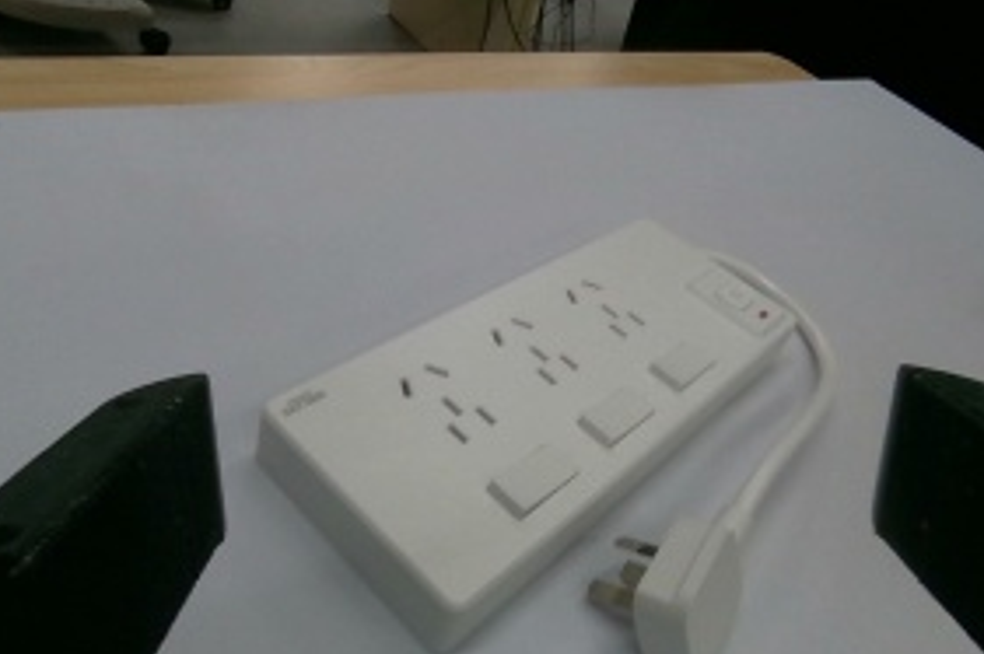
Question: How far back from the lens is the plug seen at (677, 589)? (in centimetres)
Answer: 20.2 cm

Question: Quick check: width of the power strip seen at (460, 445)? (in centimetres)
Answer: 8.5 cm

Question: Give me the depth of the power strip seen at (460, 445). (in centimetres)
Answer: 23.1 cm

